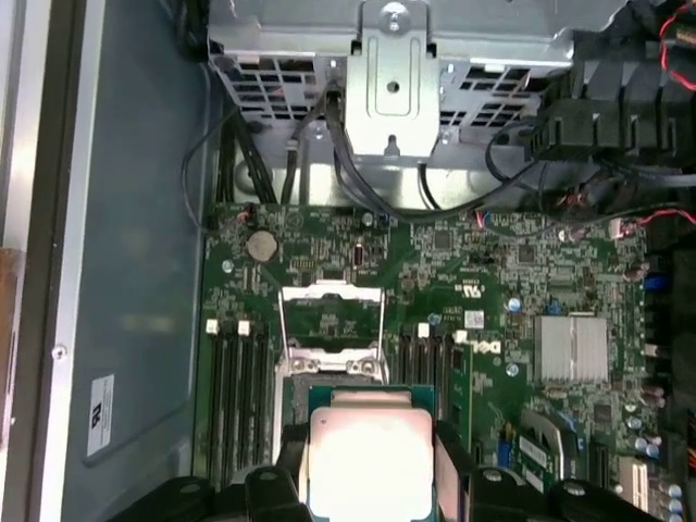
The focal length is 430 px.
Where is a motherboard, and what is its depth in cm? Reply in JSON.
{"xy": [518, 321], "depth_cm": 28.7}
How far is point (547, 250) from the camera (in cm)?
29.5
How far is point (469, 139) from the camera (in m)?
0.32
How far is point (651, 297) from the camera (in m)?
0.29
